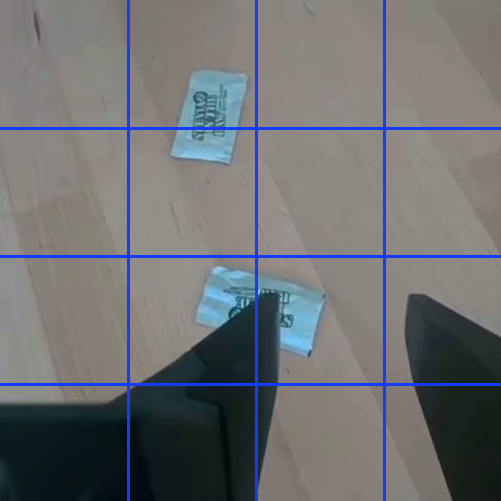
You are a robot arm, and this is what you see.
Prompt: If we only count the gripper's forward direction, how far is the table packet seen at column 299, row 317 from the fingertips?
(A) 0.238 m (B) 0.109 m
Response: B

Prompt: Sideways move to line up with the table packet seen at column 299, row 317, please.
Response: left 0.009 m

